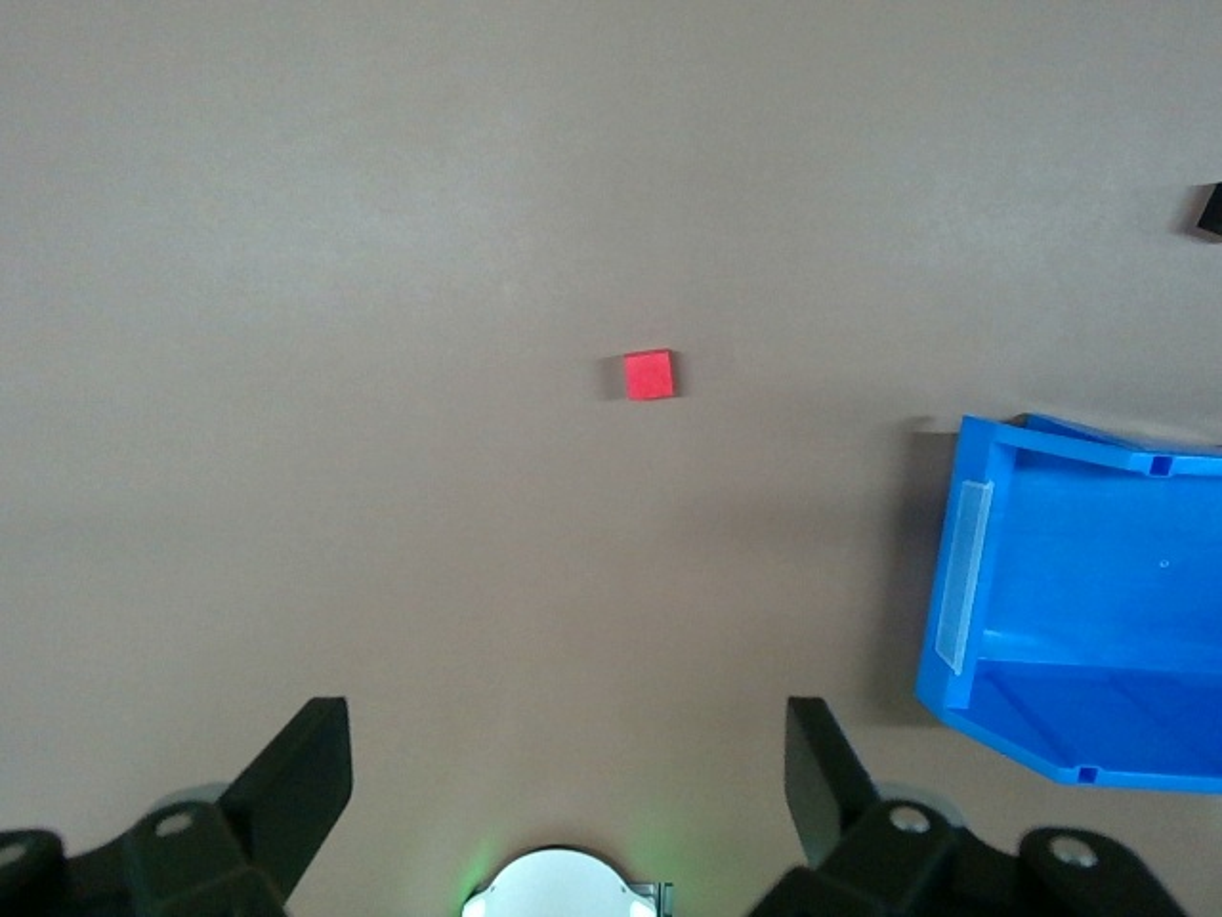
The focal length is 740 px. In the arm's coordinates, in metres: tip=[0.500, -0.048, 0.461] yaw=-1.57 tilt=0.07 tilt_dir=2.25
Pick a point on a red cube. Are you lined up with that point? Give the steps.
Red cube: pixel (652, 367)
Spot straight below the gripper: (633, 470)
Gap right in the image ≈ 0.017 m
Gap up in the image ≈ 0.084 m
Image right, in the arm's axes = (cos(yaw), sin(yaw)) = (cos(-1.57), sin(-1.57)) = (0.001, -1.000)
Image up, in the arm's axes = (-sin(yaw), cos(yaw)) = (1.000, 0.001)
Move = gap right · image right + gap up · image up = 0.017 · (0.001, -1.000) + 0.084 · (1.000, 0.001) = (0.084, -0.017) m
New position = tip + move = (0.500, -0.048) + (0.084, -0.017) = (0.584, -0.065) m
Distance to move = √(0.084² + (-0.017)²) = 0.086 m
Lined up (within 0.02 m)? 0.086 ≥ 0.02, so no
